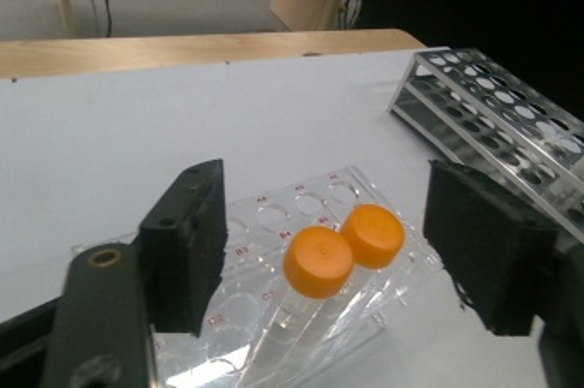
Prompt: I'd like to know the width of the orange cap at pixel x=316, y=258. (Unit: centimetres) Answer in a sentence.
Response: The orange cap at pixel x=316, y=258 is approximately 2.0cm in width.

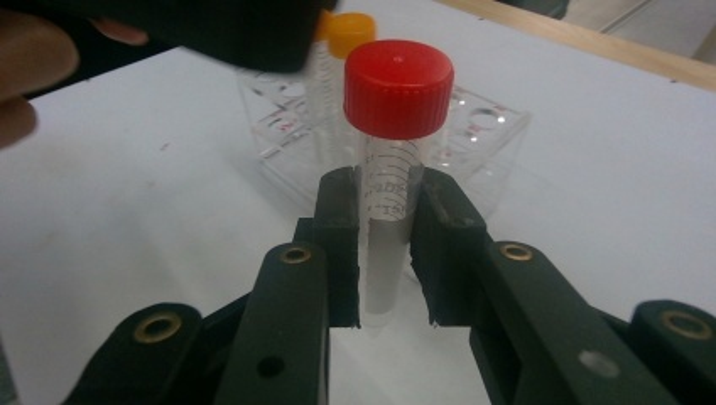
Prompt: I'd like to know the width of the red cap at pixel x=399, y=71. (Unit: centimetres) Answer in a sentence.
Response: The red cap at pixel x=399, y=71 is approximately 1.7cm in width.

